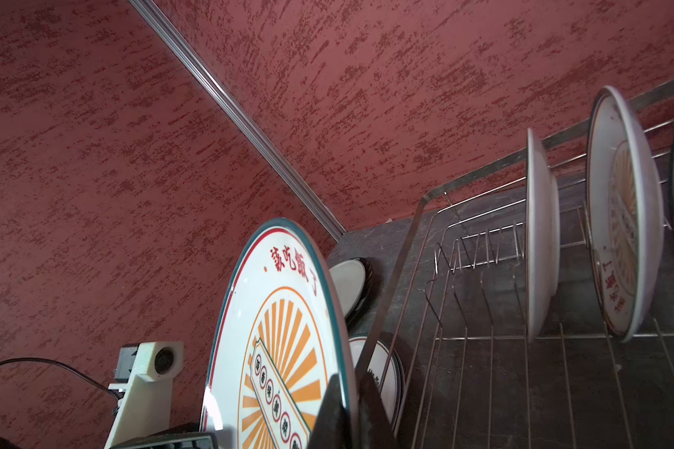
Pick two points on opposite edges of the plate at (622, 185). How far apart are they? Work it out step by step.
Physical size ≈ 14.8 cm
Edges: (616, 89), (634, 333)
Apparent size = √((634 - 616)² + (333 - 89)²) = 245 px
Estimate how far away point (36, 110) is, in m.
0.549
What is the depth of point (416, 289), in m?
0.468
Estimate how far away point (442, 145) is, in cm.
52.2
